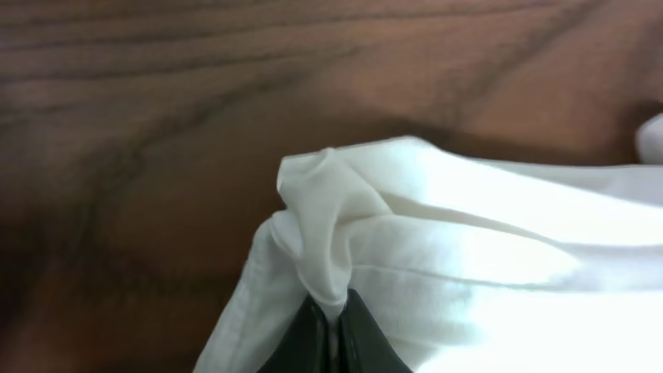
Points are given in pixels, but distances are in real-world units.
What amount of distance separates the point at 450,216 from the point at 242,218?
65 millimetres

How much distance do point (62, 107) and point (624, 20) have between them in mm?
205

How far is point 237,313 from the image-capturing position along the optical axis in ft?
0.31

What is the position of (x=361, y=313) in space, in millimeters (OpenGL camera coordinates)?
(6, -28, -75)

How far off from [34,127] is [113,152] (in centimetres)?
2.2

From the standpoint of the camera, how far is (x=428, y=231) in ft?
0.35

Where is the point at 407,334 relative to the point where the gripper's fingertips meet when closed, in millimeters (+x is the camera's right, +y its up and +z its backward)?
(23, -11, -6)

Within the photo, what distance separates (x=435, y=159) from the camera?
4.19 inches

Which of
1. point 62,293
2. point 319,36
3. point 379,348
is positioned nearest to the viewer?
point 379,348

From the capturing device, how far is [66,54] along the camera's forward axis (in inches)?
3.92

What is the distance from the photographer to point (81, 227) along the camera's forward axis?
0.10 m

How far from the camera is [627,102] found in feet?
0.43

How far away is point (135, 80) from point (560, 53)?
5.94 inches

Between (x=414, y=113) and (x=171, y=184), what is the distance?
0.08 metres

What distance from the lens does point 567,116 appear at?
12.5 centimetres

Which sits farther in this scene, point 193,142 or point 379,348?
point 193,142

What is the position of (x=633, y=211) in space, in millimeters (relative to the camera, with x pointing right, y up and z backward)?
(104, -9, -116)

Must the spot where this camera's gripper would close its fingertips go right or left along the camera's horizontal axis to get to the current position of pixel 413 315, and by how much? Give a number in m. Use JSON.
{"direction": "right", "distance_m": 0.025}

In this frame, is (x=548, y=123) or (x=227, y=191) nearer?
(x=227, y=191)

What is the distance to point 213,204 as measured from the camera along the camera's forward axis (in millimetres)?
101

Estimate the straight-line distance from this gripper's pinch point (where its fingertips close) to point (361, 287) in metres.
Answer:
0.01

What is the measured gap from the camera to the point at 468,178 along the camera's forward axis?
0.355 feet

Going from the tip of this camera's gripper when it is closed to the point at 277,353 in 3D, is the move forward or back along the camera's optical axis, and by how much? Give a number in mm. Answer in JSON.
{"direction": "back", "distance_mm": 35}

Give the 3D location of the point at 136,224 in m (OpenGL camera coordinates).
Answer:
(-0.057, -0.011, -0.097)

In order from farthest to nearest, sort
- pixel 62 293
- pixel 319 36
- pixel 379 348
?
1. pixel 319 36
2. pixel 62 293
3. pixel 379 348

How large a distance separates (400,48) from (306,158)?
5.2 cm
